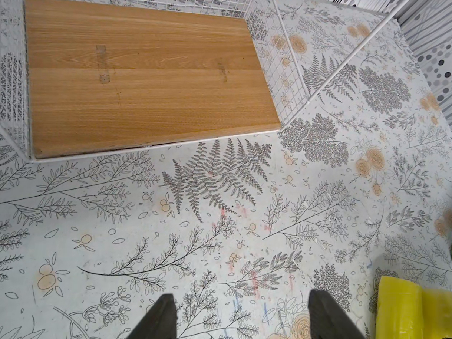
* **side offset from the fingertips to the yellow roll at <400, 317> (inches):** right 7.5
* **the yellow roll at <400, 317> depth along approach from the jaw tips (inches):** 4.9
